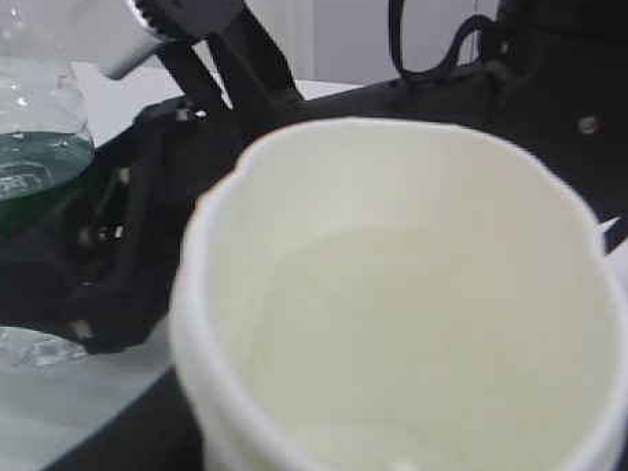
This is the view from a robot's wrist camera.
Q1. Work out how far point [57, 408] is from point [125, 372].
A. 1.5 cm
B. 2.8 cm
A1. B.

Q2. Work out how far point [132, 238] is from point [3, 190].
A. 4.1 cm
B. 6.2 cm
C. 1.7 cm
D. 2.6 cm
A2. A.

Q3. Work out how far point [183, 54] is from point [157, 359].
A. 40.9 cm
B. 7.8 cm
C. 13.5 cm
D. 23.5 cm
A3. C.

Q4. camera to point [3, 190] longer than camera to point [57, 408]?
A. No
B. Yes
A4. A.

